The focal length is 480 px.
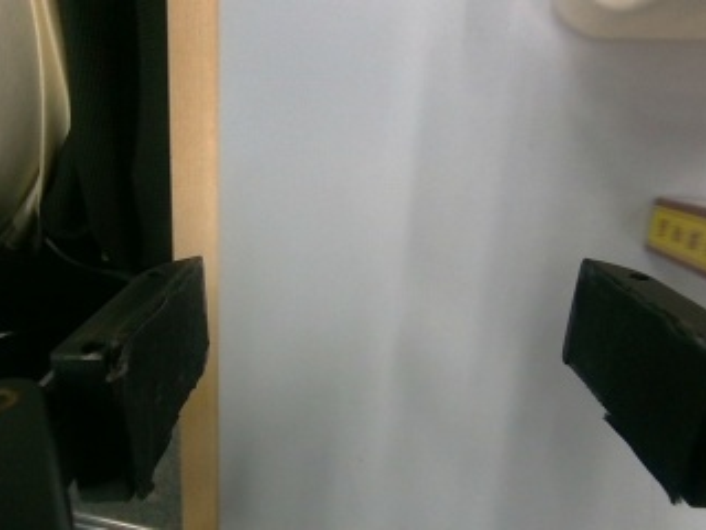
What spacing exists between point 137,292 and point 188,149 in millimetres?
170

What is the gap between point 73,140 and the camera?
267 mm

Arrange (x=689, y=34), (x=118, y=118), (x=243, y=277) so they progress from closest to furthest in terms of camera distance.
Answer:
(x=689, y=34) → (x=243, y=277) → (x=118, y=118)

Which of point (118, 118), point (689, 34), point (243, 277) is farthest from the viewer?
point (118, 118)

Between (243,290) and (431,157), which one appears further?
(243,290)

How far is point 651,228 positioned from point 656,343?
0.495 feet

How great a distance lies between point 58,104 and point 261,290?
15.4 cm

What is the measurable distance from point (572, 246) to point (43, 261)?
37.4cm

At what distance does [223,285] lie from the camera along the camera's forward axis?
0.241 meters

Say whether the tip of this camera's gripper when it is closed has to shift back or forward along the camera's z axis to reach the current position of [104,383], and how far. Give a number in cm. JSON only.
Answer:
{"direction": "back", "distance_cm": 4.9}

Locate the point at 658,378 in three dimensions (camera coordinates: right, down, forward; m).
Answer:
(0.048, 0.018, 0.076)

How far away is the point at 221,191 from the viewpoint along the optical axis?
23.0 cm

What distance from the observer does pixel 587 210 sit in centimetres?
20.9

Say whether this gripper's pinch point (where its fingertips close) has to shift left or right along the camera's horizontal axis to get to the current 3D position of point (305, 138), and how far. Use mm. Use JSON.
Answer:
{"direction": "left", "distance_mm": 27}

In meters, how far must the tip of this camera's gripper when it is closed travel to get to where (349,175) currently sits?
0.118

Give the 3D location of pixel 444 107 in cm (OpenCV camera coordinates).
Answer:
(3.9, -6.8, 20.8)

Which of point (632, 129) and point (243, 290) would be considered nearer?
point (632, 129)

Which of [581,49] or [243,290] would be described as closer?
[581,49]

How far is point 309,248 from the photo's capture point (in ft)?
0.756

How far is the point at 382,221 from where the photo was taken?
223mm

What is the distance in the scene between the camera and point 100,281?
377mm

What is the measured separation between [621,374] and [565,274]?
0.466 feet

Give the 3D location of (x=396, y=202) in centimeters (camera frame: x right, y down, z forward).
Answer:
(1.9, -2.9, 22.0)

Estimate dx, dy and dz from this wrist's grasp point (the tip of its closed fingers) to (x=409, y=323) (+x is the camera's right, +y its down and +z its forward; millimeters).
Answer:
(22, 20, 121)

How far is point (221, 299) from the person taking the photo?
24.3 centimetres

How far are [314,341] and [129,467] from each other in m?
0.175

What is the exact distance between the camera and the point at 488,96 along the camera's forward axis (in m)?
0.204
